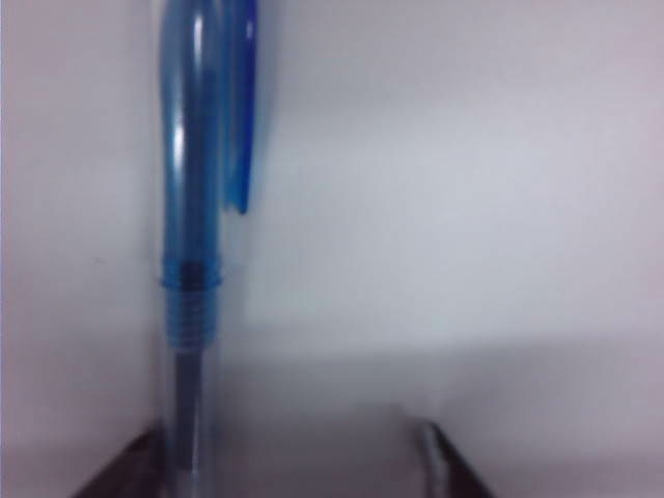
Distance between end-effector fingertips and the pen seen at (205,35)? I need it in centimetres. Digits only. 7.5
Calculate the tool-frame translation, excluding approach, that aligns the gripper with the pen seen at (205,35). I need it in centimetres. left 1.2, up 7.1
